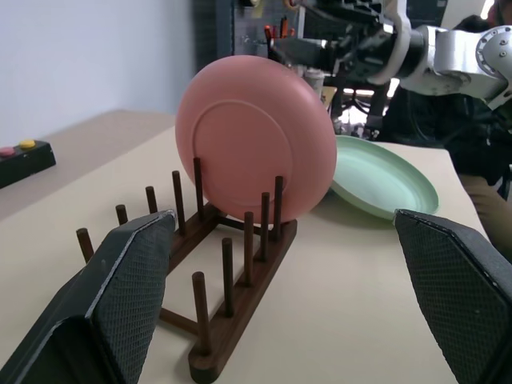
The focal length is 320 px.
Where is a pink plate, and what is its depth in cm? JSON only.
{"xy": [257, 126], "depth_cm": 30.6}
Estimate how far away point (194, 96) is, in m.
0.323
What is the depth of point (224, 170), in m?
0.351
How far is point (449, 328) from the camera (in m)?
0.073
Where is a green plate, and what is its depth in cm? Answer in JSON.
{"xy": [374, 179], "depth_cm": 51.6}
